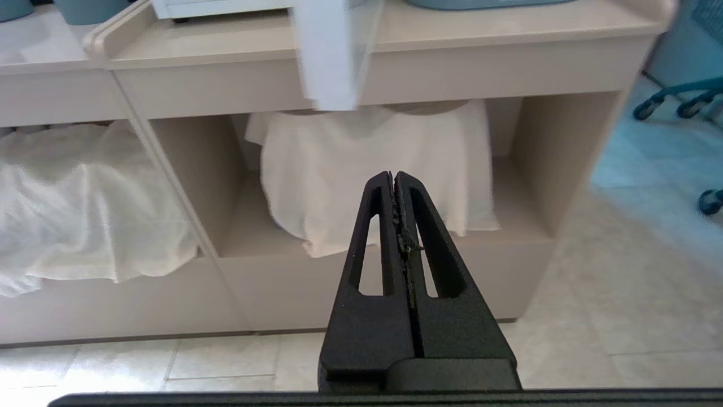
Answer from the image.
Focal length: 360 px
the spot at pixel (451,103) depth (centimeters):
74.4
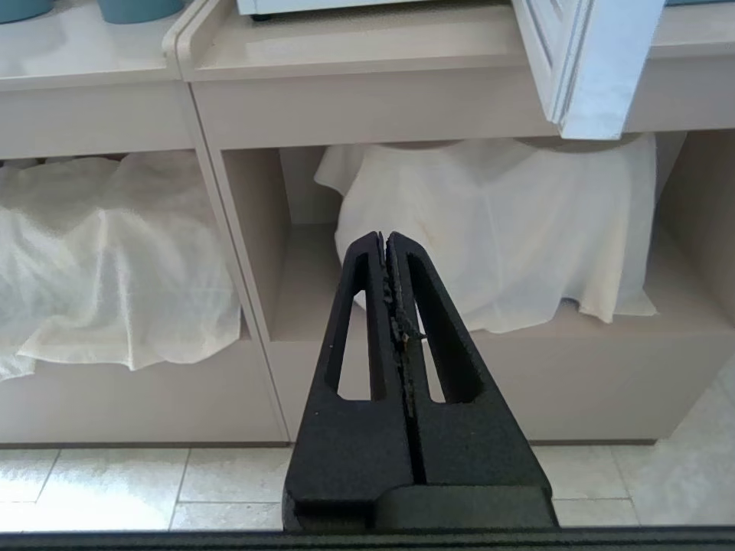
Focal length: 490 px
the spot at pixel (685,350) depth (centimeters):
89.5
